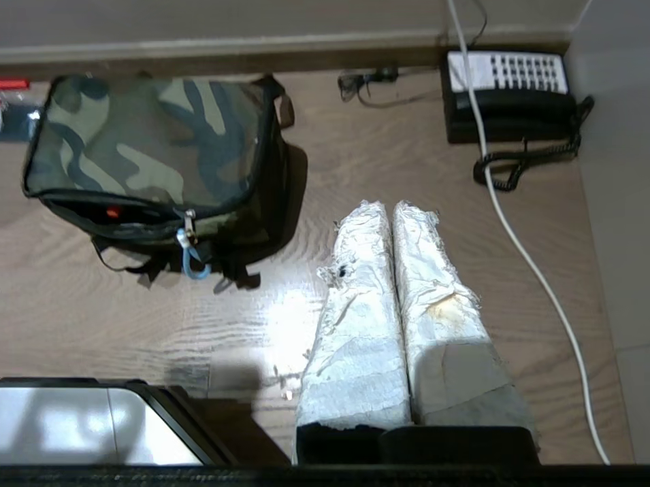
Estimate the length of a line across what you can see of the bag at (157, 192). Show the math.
Real size ≈ 29.8 cm
Edges: (157, 78), (157, 273)
Size in pixels = 273 - 78 = 195 px
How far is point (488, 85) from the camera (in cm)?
72.9
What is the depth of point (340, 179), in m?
0.748
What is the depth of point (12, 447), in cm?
39.8
